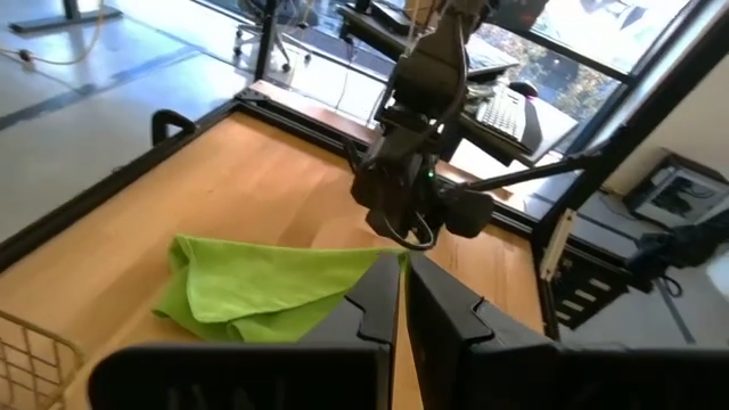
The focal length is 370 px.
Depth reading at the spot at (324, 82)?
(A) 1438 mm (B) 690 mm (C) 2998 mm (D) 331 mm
(C) 2998 mm
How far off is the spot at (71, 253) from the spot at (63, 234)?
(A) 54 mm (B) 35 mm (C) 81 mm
(B) 35 mm
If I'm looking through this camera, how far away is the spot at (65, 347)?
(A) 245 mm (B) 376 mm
(B) 376 mm
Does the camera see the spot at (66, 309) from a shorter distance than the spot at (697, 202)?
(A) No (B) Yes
(B) Yes
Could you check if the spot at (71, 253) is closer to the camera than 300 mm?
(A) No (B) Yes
(A) No
